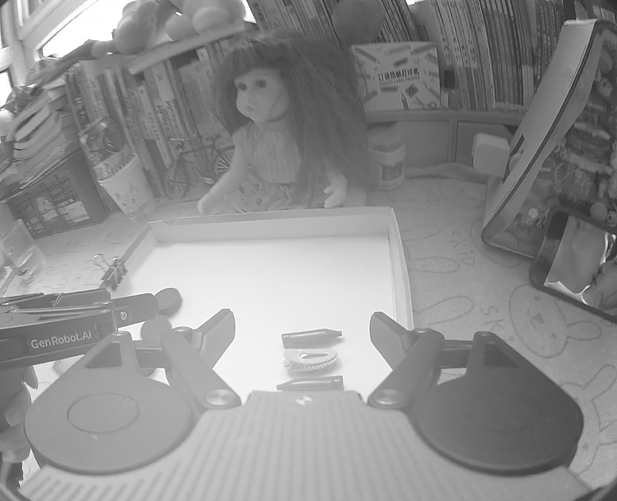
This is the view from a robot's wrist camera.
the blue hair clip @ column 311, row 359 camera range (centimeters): 19
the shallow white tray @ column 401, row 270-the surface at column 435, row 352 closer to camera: surface at column 435, row 352
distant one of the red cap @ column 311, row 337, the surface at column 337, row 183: surface at column 337, row 183
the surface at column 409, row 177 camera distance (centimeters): 38
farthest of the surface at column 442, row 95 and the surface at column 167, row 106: surface at column 167, row 106
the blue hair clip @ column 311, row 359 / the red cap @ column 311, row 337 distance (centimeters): 2
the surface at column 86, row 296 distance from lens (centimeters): 18
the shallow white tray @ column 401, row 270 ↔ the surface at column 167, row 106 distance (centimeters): 42
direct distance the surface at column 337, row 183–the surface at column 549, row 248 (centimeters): 23
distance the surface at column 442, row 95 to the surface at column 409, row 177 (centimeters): 13
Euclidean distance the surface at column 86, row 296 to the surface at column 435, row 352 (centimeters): 24
